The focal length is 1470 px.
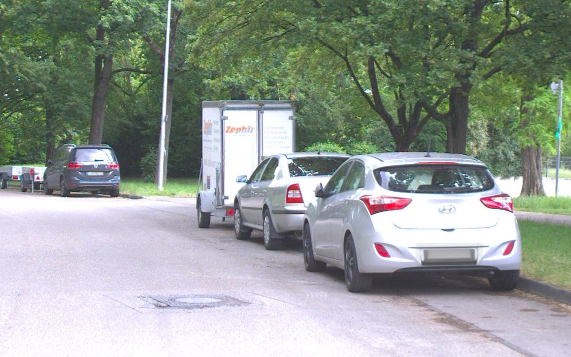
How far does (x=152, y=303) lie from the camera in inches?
564

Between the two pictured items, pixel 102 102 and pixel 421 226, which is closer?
pixel 421 226

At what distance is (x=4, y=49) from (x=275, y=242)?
4174cm

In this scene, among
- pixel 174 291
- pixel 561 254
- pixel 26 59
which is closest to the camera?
pixel 174 291

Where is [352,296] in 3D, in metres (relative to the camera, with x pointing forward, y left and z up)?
(15.28, -0.70, -1.21)

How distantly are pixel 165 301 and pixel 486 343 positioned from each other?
379cm

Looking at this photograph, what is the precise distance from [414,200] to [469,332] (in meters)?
2.75

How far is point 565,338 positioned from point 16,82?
57.9 metres

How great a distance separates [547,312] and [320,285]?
3.28 m

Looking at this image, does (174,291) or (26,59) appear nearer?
(174,291)

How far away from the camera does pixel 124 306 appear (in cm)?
1392

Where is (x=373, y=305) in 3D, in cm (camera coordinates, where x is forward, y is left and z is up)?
(1445, -86, -123)

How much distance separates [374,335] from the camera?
12297 mm

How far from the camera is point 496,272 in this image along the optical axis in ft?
49.3

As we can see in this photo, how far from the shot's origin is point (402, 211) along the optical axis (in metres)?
15.0

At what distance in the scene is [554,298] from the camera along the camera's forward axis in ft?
48.7

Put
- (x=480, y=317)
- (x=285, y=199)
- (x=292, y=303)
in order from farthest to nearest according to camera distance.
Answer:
1. (x=285, y=199)
2. (x=292, y=303)
3. (x=480, y=317)

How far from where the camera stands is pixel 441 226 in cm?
1496

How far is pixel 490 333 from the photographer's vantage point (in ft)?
40.8

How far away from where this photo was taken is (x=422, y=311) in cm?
1412

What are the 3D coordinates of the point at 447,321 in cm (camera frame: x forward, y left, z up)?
(1323, -146, -127)

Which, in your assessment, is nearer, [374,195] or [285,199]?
[374,195]

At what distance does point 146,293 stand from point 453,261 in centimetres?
328
